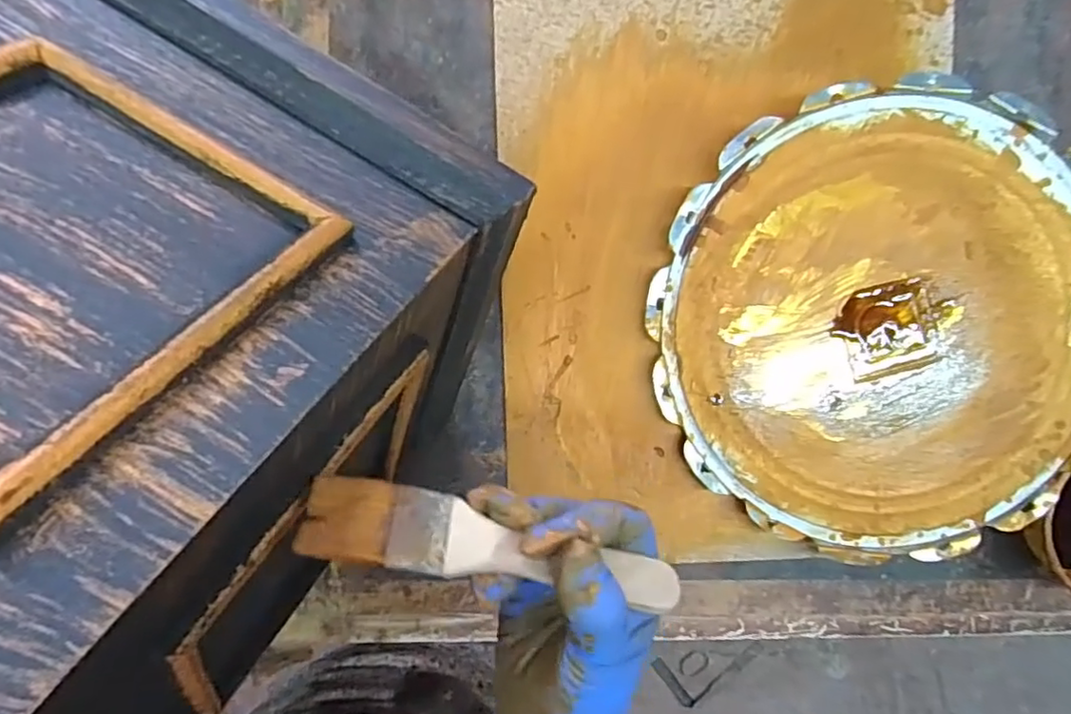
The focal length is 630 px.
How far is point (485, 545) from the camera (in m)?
0.229
